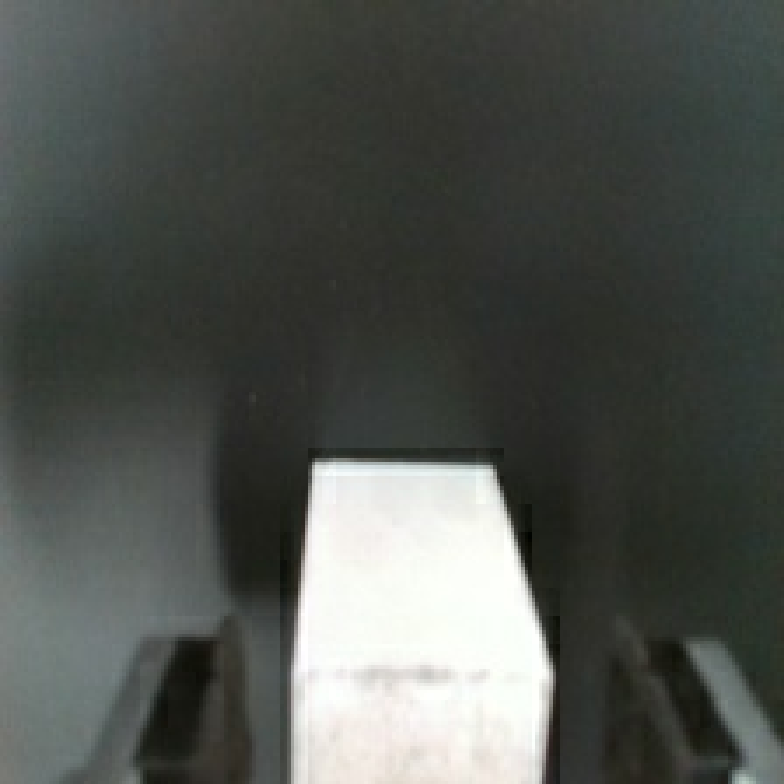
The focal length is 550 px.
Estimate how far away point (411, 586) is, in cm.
7.6
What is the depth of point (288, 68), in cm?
7.9
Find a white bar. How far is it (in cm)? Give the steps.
Pixel: (421, 656)
Endpoints: (299, 623), (537, 623)
Apparent span = 537 − 299 = 238 px
Real span ≈ 3.1 cm
Distance = focal length × real span ÷ apparent span = 550 × 3.1 ÷ 238 = 7.2 cm
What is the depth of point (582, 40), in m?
0.081
